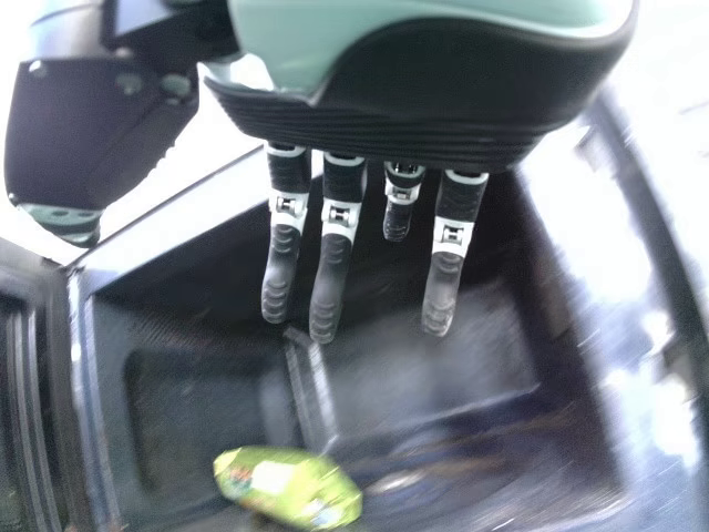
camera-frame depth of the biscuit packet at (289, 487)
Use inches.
Its depth is about 9.9 inches.
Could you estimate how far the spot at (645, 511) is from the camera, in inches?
It's roughly 4.7 inches from the lens.
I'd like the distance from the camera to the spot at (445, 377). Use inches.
Roughly 17.6 inches from the viewpoint.
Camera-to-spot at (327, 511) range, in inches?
It's roughly 9.8 inches from the lens.
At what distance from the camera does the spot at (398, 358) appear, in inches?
Its depth is about 18.4 inches.
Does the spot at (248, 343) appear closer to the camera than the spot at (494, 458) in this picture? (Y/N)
N
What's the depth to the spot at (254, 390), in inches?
It's about 16.6 inches away.
